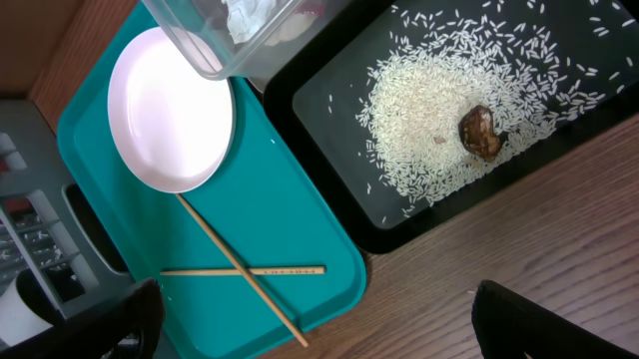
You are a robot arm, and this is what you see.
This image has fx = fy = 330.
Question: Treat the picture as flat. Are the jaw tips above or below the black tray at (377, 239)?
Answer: below

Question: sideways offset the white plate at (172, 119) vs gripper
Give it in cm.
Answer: 17.5 cm to the left

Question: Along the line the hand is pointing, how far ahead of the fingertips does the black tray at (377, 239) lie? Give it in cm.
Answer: about 18.6 cm

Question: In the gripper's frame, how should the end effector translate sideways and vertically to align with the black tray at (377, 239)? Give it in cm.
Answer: 5.7 cm to the right / 11.1 cm down

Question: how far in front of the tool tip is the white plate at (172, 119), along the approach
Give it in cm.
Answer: about 30.9 cm

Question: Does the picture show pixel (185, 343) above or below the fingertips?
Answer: below

